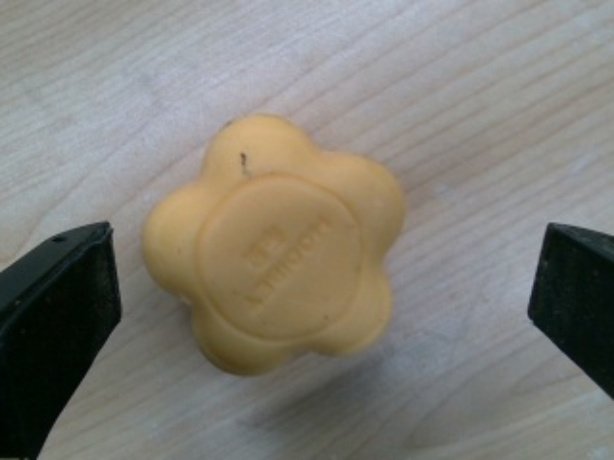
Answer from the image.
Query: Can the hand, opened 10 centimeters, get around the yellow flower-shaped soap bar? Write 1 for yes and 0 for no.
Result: 1
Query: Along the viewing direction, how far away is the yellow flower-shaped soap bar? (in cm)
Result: 9.0 centimeters
